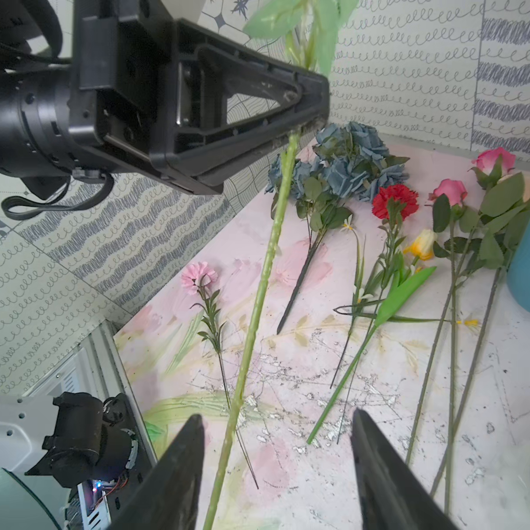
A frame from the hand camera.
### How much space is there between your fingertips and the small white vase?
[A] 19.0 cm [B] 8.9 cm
[A]

